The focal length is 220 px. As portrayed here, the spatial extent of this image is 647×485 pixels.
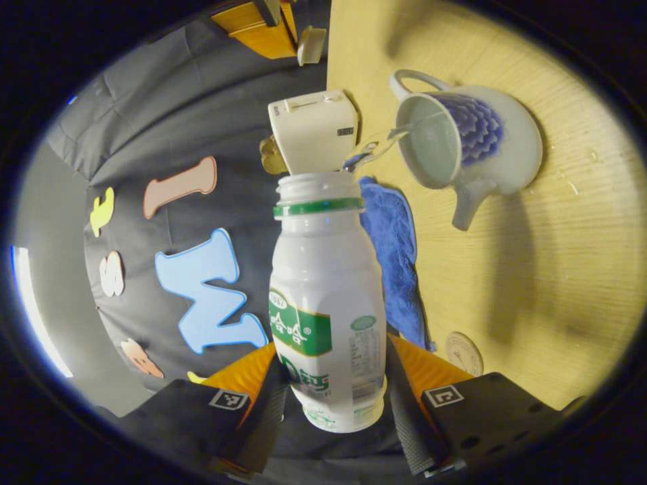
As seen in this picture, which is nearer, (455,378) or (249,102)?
(455,378)

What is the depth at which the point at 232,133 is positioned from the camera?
572mm

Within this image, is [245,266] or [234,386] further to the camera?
[245,266]

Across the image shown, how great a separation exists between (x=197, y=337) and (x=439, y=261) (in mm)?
705

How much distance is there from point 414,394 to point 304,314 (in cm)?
6.2

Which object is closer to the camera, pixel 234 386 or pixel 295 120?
pixel 234 386

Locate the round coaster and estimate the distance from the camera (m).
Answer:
(464,351), 0.219 m

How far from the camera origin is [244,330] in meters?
0.54

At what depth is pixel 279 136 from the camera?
0.35 meters

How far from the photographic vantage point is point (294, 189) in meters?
0.08

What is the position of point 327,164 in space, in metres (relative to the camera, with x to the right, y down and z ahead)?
(0.008, -0.198, 0.450)

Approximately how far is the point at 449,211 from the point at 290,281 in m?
0.24

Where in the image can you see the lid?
[309, 44]

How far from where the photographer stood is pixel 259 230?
1.826 ft

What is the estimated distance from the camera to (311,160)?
42.7 centimetres

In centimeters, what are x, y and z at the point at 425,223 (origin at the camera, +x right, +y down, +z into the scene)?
(15.5, -3.3, 30.1)

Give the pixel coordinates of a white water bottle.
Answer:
(327,290)

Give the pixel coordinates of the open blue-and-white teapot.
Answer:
[492,154]

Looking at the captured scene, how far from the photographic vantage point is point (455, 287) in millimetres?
250

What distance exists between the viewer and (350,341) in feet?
0.27

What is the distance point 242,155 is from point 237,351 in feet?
2.19
